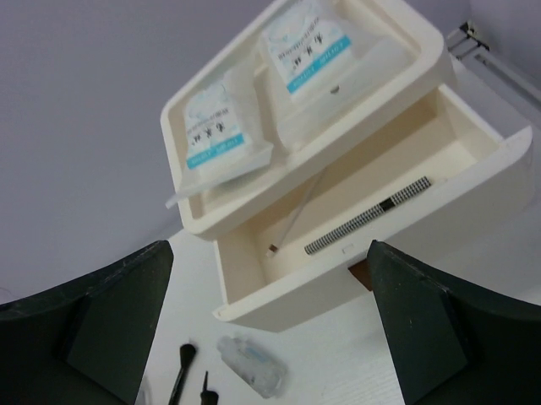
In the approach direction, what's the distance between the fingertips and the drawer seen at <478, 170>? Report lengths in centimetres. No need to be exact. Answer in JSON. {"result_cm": 7}
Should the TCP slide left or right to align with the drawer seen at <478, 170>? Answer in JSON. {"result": "right"}
